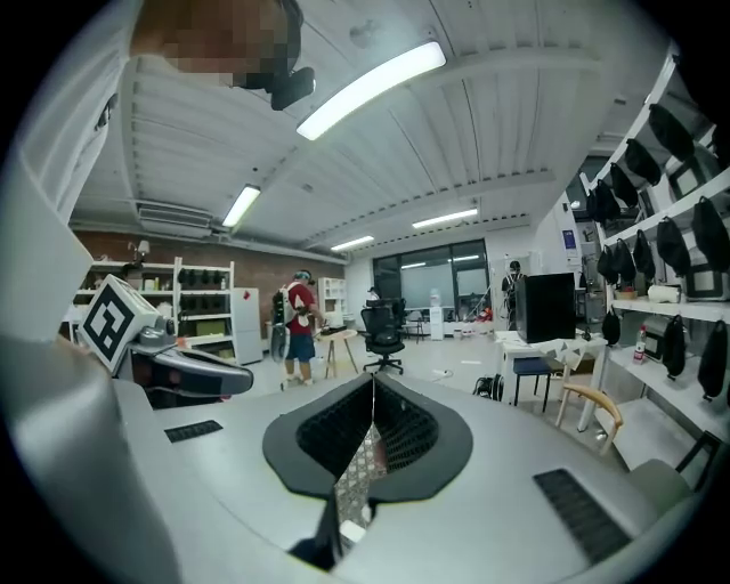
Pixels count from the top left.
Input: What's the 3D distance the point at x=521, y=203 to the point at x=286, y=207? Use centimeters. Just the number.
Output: 469.7
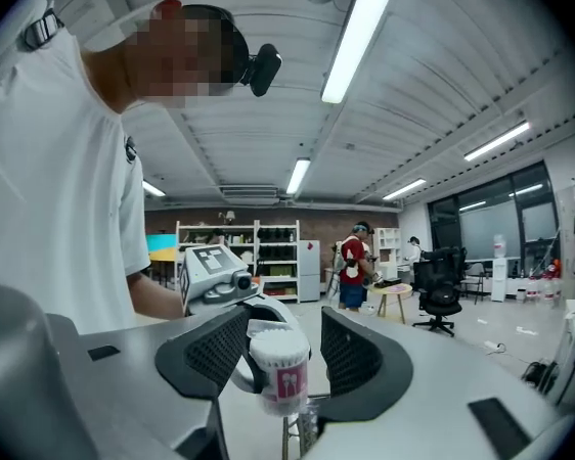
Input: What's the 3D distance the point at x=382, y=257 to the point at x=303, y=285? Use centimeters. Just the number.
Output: 285.2
